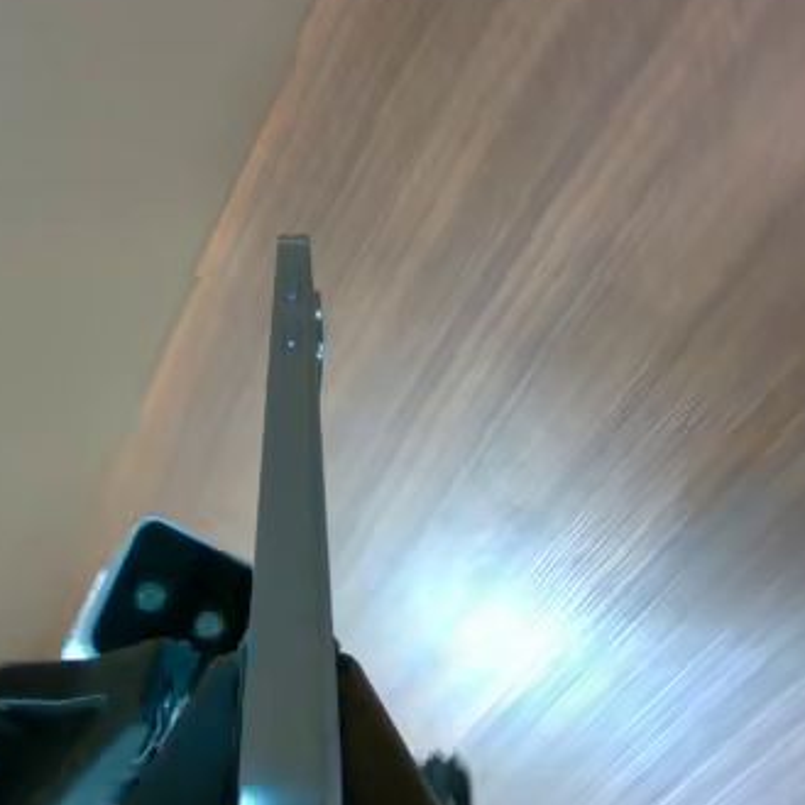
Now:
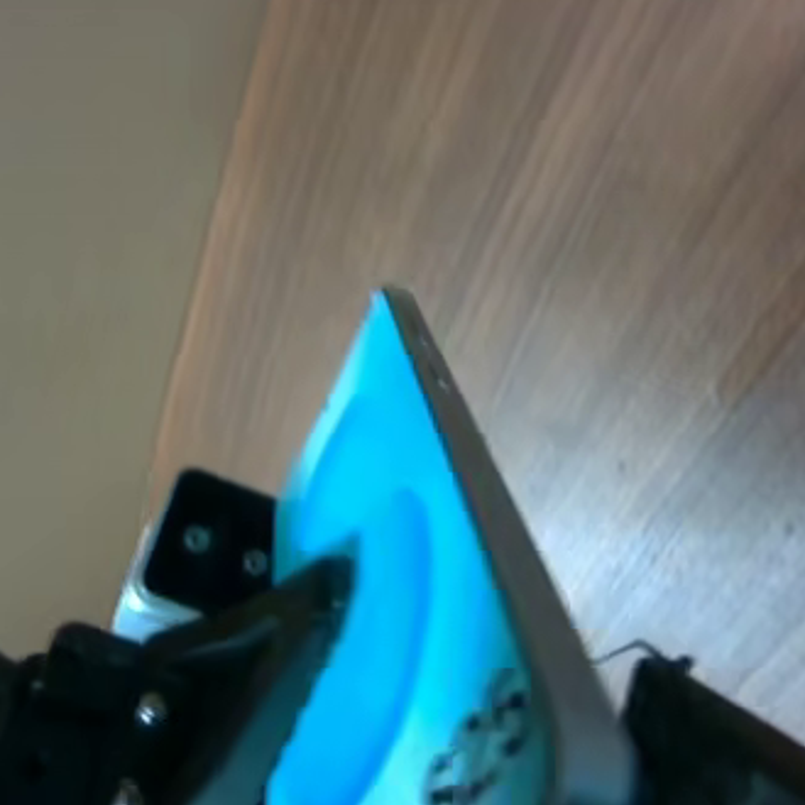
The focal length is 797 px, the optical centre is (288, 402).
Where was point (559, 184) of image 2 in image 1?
[551, 281]
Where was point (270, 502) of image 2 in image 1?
[251, 568]
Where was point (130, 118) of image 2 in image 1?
[139, 150]
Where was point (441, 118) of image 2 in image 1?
[445, 199]
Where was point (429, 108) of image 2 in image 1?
[434, 188]
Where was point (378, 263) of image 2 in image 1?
[363, 327]
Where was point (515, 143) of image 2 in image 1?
[513, 234]
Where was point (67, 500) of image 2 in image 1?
[13, 516]
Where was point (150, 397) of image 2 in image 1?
[114, 423]
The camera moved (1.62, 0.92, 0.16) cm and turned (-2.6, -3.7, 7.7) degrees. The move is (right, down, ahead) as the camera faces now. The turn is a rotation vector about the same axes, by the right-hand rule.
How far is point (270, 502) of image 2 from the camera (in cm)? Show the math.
In image 1: (251, 568)
Lens distortion: small
Corrected for the turn = (251, 568) rotated by (2.6, 3.7, -7.7) degrees = (322, 531)
Disparity in x = 322 - 270 = 52 px
Pixels from centre = 322 - 288 = 34 px
Depth = (focal length * move right - pixels from centre * move ahead) / disparity = (797 * 1.62 - 34 * 0.16) / 52 = (1291.14 - 5.44) / 52 = 1285.7 / 52 = 24.7 cm
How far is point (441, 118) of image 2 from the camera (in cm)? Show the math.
In image 1: (445, 199)
Lens distortion: small
Corrected for the turn = (445, 199) rotated by (2.6, 3.7, -7.7) degrees = (469, 134)
Disparity in x = 469 - 441 = 28 px
Pixels from centre = 469 - 288 = 181 px
Depth = (focal length * move right - pixels from centre * move ahead) / disparity = (797 * 1.62 - 181 * 0.16) / 28 = (1291.14 - 28.96) / 28 = 1262.18 / 28 = 45.1 cm
